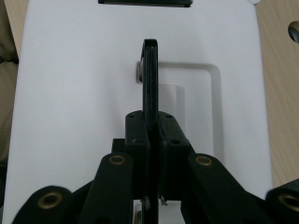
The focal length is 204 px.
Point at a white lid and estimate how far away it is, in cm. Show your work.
Pixel: (71, 93)
Opposite edges: (14, 112), (263, 93)
Apparent size = sqrt((263 - 14)^2 + (112 - 93)^2) = 250 px
Real size: about 16.1 cm
Distance = focal length * real size / apparent size = 204 * 16.1 / 250 = 13.1 cm
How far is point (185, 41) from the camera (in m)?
0.136
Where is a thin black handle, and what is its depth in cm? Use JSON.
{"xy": [150, 78], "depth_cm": 9.5}
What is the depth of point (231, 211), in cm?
5.0
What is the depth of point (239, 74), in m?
0.136
